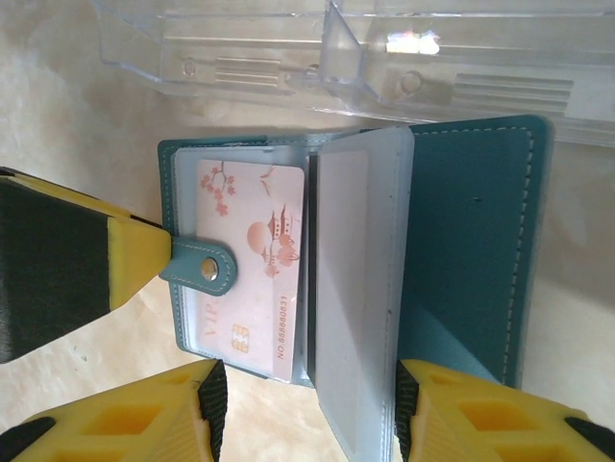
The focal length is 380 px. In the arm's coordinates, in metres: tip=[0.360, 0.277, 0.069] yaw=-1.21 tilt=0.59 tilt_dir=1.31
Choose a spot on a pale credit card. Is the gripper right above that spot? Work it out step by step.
Pale credit card: pixel (252, 280)
Going straight down, the gripper lands at: (380, 312)
Gap right in the picture ≈ -0.050 m
Gap up in the picture ≈ 0.009 m
Picture right, in the arm's axes = (cos(yaw), sin(yaw)) = (cos(-1.21), sin(-1.21)) = (0.353, -0.936)
Picture up, in the arm's axes = (-sin(yaw), cos(yaw)) = (0.936, 0.353)
Move = gap right × picture right + gap up × picture up = -0.050 × (0.353, -0.936) + 0.009 × (0.936, 0.353) = (-0.009, 0.050) m
New position = tip + move = (0.360, 0.277) + (-0.009, 0.050) = (0.351, 0.327) m
Length of the move = √((-0.009)² + 0.050²) = 0.051 m
Lined up (within 0.02 m)? 0.051 ≥ 0.02, so no
